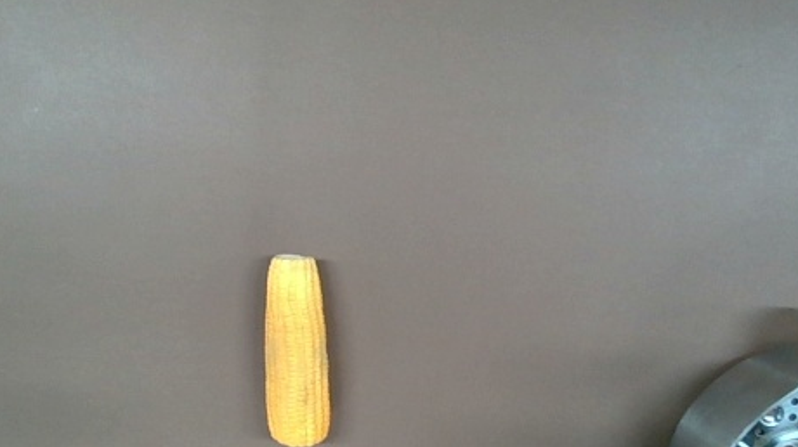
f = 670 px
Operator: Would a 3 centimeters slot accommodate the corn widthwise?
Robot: No
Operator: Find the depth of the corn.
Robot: Approx. 52.4 centimeters
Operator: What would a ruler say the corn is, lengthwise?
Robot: Approx. 15.0 centimeters
